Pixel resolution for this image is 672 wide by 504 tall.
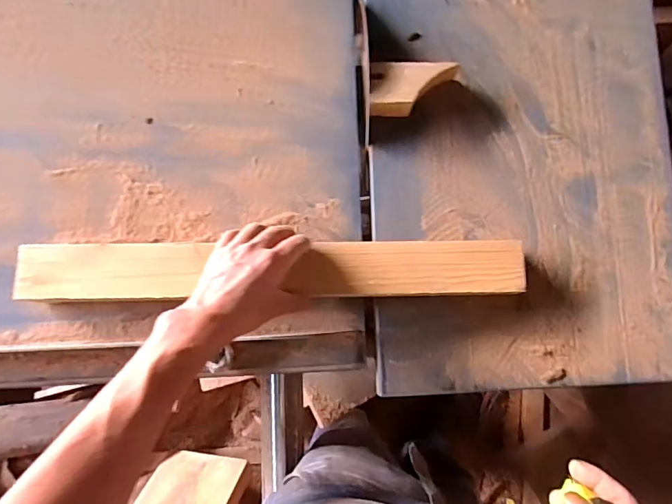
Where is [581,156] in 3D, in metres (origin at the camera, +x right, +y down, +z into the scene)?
(0.323, -0.125, 0.579)

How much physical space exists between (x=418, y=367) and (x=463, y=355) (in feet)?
0.191

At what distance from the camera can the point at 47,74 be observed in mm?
591

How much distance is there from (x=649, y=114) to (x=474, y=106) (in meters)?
0.235

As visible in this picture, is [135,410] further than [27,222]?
No

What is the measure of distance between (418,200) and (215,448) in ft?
3.077

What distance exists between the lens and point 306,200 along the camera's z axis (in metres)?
0.570

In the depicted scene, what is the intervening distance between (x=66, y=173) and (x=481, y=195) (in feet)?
1.661

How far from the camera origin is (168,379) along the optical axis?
39.1 cm

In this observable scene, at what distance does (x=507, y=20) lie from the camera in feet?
1.980

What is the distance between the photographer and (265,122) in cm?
58.2

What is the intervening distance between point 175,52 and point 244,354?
0.387 m

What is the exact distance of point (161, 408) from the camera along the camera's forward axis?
0.385 metres

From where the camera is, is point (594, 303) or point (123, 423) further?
point (594, 303)

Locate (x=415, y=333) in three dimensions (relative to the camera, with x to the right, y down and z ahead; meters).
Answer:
(0.098, 0.099, 0.550)

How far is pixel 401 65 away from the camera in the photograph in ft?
1.821

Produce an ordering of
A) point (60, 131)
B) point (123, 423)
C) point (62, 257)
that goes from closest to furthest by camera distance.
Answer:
point (123, 423) < point (62, 257) < point (60, 131)

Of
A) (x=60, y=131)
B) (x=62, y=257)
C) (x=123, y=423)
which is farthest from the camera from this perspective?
(x=60, y=131)

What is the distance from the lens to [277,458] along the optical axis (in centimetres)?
57.1

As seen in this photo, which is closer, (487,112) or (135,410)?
(135,410)

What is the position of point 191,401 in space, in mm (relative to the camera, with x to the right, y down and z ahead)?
(-371, 388, 1211)

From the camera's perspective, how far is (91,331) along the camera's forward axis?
543 mm

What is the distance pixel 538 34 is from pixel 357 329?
465mm
